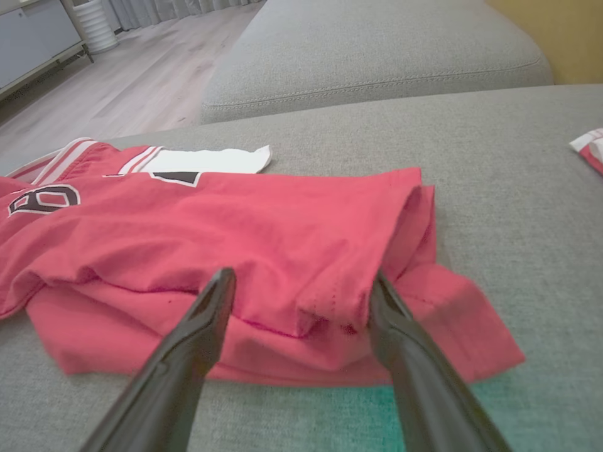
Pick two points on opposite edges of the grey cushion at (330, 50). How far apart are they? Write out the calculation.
Real size ≈ 49.1 cm
Opposite edges: (219, 64), (520, 29)
Apparent size = sqrt((520 - 219)^2 + (64 - 29)^2) = 303 px
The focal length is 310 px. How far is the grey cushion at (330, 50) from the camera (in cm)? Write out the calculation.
Depth = focal length * real size / apparent size = 310 * 49.1 / 303 = 50.2 cm
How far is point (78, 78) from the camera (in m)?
2.159
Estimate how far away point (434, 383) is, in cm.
6.5
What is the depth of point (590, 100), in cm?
24.9
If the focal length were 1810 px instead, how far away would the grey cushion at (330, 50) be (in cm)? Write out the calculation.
Depth = focal length * real size / apparent size = 1810 * 49.1 / 303 = 293.3 cm
